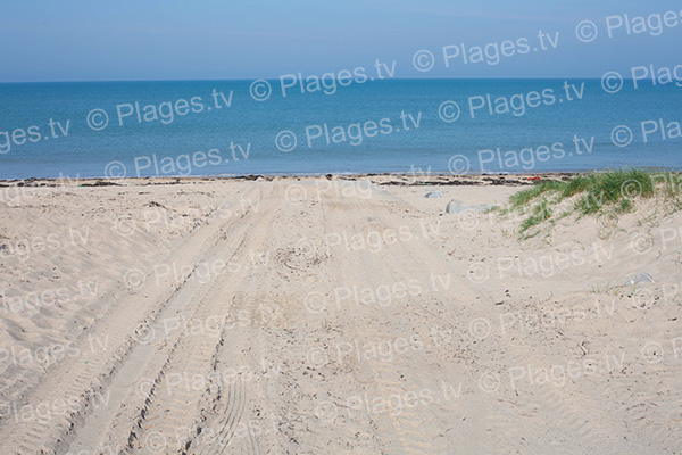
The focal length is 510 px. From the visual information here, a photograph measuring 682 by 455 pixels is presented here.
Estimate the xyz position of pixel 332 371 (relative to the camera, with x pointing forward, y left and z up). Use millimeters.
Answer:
(5500, 93, -1565)

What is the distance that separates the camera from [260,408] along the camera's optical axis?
4793 mm

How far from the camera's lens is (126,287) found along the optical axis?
7844 mm

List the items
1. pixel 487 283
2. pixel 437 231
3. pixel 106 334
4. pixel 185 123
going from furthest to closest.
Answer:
pixel 185 123 → pixel 437 231 → pixel 487 283 → pixel 106 334

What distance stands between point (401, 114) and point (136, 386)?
56627mm

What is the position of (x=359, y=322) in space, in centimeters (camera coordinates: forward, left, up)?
(675, -25, -127)

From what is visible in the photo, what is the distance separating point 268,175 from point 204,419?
19305 mm

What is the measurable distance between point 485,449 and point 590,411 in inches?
44.5

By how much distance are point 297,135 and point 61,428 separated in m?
35.2

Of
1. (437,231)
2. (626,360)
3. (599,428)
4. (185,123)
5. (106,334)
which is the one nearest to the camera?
(599,428)

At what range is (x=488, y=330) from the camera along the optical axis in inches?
251

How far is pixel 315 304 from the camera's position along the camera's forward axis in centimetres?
738

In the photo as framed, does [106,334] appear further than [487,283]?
No

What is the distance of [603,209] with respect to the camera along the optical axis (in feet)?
28.7

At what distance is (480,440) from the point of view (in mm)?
4324

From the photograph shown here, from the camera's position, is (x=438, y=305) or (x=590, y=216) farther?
(x=590, y=216)

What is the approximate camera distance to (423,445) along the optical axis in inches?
169

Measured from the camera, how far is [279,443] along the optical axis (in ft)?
14.3

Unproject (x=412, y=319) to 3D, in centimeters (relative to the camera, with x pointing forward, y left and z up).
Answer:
(680, -96, -123)

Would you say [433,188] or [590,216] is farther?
[433,188]

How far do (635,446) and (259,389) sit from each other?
11.0ft

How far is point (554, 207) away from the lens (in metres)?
9.91

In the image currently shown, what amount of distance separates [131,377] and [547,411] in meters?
4.17
